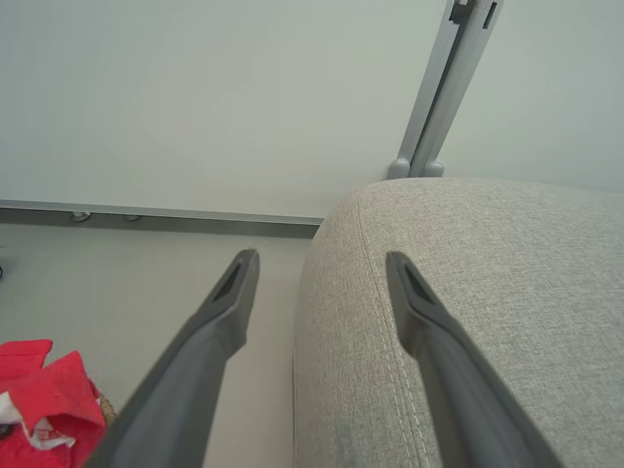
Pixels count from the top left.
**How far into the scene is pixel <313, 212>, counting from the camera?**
27.3 inches.

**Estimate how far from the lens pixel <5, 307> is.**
20.9 inches.

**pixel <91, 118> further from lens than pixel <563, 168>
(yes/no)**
No.

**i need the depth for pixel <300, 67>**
19.7 inches.

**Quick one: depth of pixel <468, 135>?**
23.4 inches.

